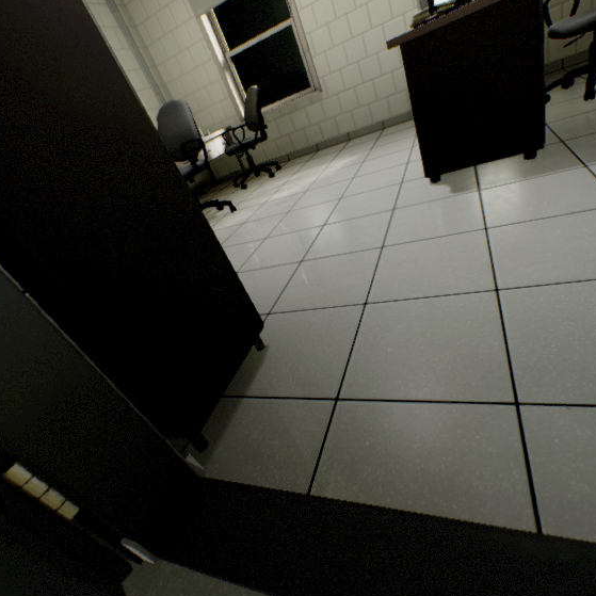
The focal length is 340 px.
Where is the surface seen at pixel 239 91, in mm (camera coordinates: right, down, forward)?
(-855, -3059, 5067)

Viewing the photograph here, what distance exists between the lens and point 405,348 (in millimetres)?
1158

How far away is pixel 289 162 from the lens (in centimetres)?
519

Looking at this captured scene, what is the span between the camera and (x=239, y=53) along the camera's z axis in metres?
4.80

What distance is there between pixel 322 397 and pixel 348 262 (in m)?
0.89

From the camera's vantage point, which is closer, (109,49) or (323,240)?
(109,49)

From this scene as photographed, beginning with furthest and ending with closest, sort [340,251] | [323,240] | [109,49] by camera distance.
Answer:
[323,240] > [340,251] > [109,49]

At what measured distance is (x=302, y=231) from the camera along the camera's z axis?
97.9 inches

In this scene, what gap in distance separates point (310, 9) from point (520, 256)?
441 cm

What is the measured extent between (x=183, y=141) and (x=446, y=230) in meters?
3.04

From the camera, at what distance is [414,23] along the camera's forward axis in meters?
2.12

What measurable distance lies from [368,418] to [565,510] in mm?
471

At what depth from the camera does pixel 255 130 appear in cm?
466

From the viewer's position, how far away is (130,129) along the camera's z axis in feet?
3.24

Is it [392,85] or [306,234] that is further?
[392,85]

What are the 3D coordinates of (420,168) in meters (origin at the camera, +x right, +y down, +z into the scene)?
(0.98, -1.02, 2.65)

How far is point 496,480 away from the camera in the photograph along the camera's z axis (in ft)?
2.41

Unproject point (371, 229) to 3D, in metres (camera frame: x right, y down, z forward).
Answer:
(0.45, -0.42, 2.06)

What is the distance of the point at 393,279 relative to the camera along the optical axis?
5.00 feet

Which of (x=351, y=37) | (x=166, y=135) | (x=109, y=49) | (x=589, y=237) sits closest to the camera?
(x=109, y=49)

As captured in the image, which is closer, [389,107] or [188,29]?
[389,107]

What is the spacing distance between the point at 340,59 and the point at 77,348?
4846mm

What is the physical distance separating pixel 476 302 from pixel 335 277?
2.34ft
